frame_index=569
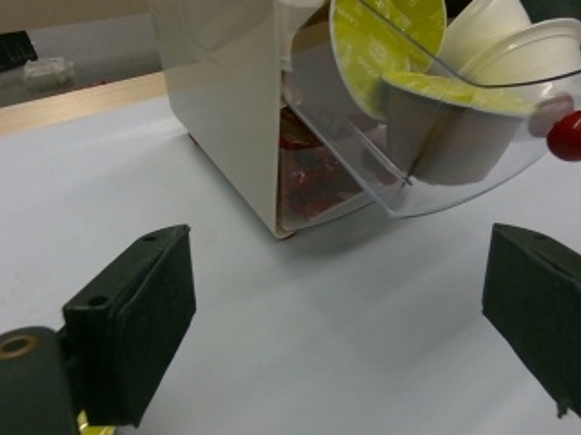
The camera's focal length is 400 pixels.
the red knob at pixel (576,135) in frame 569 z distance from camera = 126 mm
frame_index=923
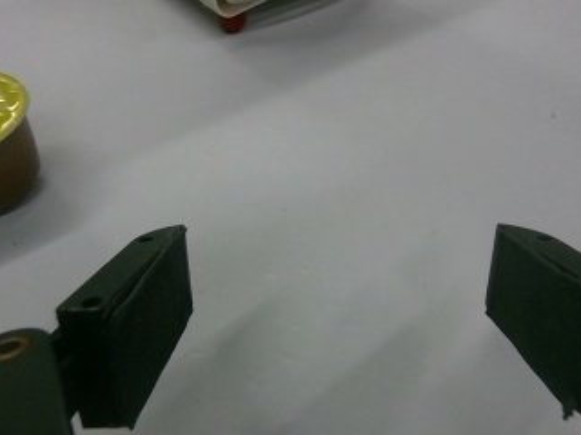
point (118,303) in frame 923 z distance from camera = 67 mm
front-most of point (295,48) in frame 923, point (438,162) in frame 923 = Point (438,162) in frame 923
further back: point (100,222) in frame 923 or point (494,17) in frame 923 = Point (494,17) in frame 923
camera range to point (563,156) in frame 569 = 131 mm
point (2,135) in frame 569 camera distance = 360 mm
